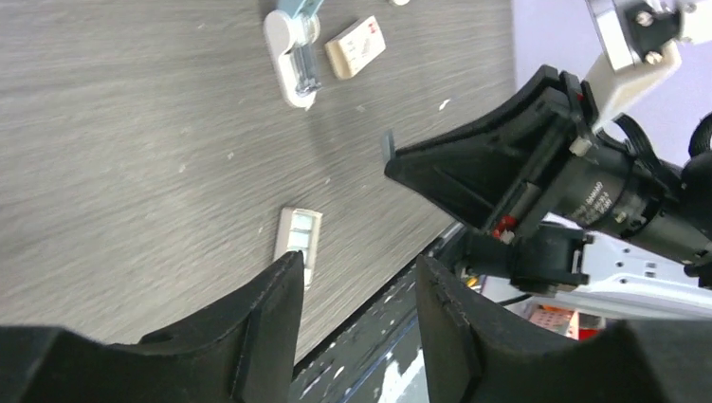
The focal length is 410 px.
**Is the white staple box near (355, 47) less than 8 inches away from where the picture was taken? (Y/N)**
N.

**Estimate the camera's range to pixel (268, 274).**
4.6 inches.

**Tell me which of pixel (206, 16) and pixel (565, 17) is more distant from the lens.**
Pixel (565, 17).

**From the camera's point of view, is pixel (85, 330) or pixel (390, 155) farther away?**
Pixel (390, 155).

